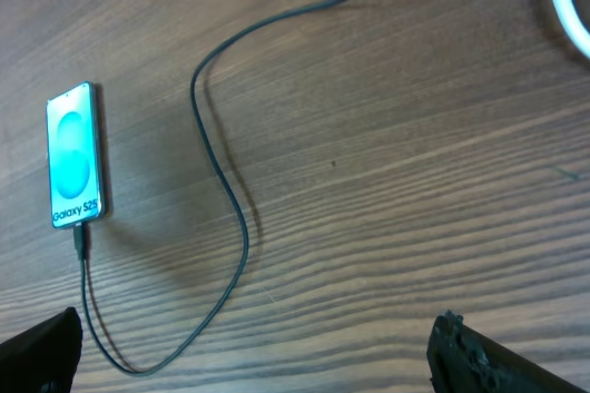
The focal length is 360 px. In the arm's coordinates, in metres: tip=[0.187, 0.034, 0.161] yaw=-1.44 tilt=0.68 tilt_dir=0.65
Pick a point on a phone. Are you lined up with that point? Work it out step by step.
Phone: at (72, 127)
Spot straight below the gripper: (348, 283)
Gap right in the picture ≈ -0.277 m
Gap up in the picture ≈ 0.149 m
Picture right, in the arm's axes = (cos(yaw), sin(yaw)) = (cos(-1.44), sin(-1.44)) = (0.130, -0.991)
Picture up, in the arm's axes = (-sin(yaw), cos(yaw)) = (0.991, 0.130)
Move = gap right × picture right + gap up × picture up = -0.277 × (0.130, -0.991) + 0.149 × (0.991, 0.130) = (0.112, 0.294) m
New position = tip + move = (0.187, 0.034) + (0.112, 0.294) = (0.299, 0.328) m
Distance to move = √(0.112² + 0.294²) = 0.315 m
Lined up (within 0.02 m)? 0.315 ≥ 0.02, so no
